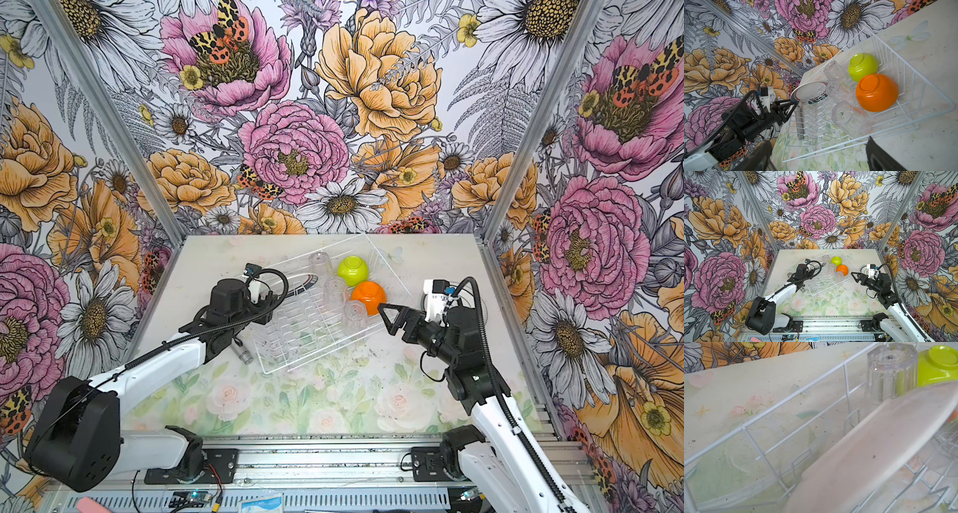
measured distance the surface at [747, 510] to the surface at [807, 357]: 327 millimeters
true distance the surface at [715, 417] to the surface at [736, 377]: 103 millimeters
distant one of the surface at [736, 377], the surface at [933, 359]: The surface at [736, 377]
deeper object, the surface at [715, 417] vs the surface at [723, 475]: The surface at [715, 417]
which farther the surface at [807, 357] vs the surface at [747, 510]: The surface at [807, 357]
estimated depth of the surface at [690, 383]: 386 millimeters
